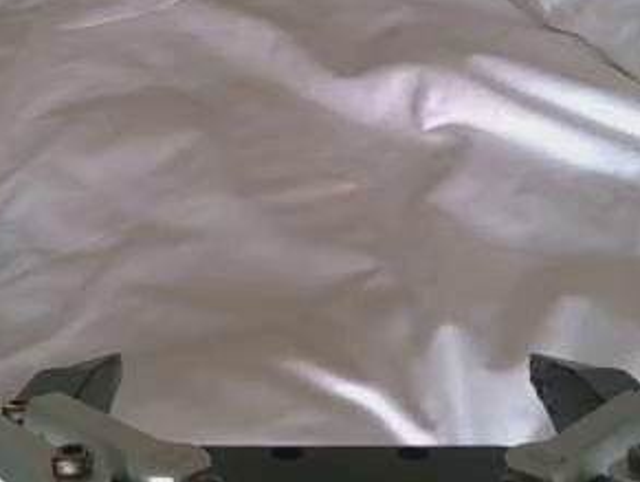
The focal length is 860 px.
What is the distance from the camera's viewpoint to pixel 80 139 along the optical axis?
619mm

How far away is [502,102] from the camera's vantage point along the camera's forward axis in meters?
0.53

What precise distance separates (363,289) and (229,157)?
17.3 cm

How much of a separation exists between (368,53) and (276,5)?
6.88 inches

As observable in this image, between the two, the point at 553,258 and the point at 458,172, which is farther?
the point at 458,172

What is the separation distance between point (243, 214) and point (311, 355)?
0.14 metres

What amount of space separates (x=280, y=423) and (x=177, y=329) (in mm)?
98

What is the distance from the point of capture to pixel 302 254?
48.0 cm

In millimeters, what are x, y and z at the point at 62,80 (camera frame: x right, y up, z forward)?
(-214, 134, 702)

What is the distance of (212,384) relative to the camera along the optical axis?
403mm

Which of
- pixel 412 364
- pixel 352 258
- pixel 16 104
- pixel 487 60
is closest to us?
pixel 412 364

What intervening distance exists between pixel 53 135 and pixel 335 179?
0.23 metres

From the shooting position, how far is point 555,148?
50.8cm

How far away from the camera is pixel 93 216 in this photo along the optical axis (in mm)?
548

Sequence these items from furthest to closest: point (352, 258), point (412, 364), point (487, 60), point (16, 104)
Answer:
point (16, 104) → point (487, 60) → point (352, 258) → point (412, 364)

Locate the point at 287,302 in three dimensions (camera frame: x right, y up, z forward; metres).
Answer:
(-0.017, -0.031, 0.448)

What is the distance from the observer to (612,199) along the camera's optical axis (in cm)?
46.5

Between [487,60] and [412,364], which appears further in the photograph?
[487,60]

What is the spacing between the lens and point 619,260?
1.380ft

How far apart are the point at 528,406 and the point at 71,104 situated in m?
0.45

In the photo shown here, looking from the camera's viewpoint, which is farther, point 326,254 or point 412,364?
point 326,254

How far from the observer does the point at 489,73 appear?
54.9 cm

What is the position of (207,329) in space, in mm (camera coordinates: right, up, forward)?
(-57, -44, 441)
